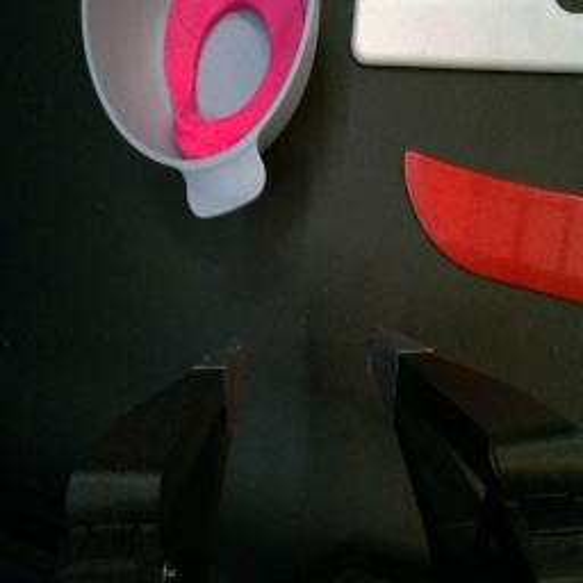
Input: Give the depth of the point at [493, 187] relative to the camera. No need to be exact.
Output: ~19 centimetres
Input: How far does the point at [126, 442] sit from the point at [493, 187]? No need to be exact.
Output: ~20 centimetres
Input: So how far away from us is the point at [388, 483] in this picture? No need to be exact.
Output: ~21 centimetres
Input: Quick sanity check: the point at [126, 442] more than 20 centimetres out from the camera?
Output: Nope
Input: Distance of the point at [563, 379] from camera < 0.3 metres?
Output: Yep
